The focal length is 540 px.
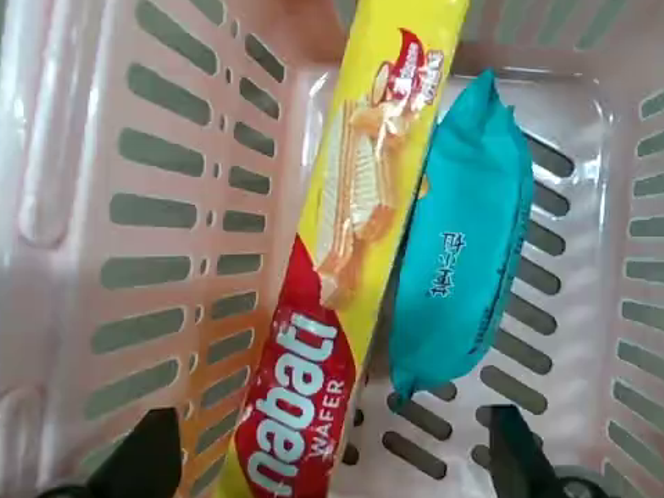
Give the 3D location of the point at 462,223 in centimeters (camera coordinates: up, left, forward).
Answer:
(1.0, -4.9, 19.9)

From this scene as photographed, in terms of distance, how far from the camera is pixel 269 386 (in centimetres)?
16.5

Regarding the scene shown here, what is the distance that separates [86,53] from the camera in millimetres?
120

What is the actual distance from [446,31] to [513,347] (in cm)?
14.9

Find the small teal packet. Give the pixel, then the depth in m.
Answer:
[462, 255], 0.199 m

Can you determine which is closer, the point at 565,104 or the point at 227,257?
the point at 227,257

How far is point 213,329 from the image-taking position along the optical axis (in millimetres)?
202

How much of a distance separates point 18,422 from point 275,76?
0.529 feet

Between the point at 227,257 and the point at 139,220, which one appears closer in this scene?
the point at 139,220

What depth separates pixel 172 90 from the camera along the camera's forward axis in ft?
0.504

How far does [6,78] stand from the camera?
0.112 m

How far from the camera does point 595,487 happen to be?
0.314ft

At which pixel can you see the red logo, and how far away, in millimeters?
[295, 408], 161 millimeters

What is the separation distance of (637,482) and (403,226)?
0.435ft

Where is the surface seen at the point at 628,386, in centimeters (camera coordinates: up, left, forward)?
(-5.4, -11.6, 20.4)

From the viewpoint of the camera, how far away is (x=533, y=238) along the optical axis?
24.1 cm

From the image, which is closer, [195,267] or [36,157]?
[36,157]

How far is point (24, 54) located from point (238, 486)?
0.428 ft

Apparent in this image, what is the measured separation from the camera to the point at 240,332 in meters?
0.228
